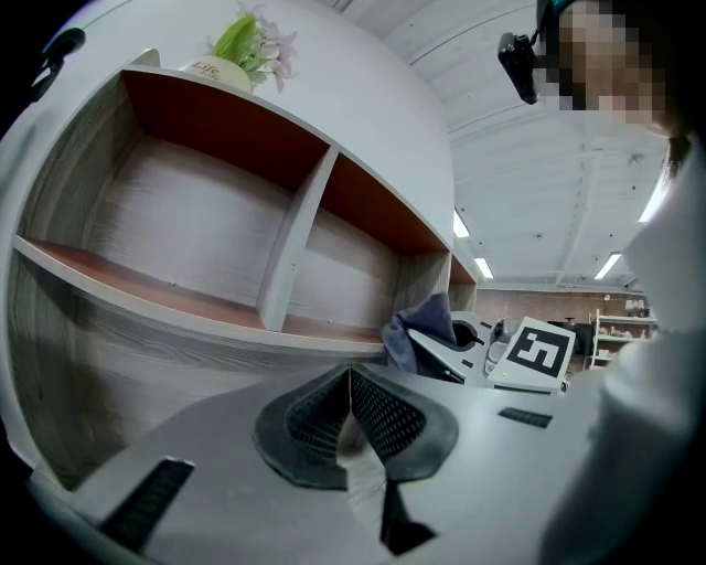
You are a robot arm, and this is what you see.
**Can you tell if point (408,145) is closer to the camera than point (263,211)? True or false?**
False

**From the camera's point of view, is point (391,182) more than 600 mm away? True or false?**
False

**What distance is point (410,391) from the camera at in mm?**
68

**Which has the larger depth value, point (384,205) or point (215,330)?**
point (384,205)

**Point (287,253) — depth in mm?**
151

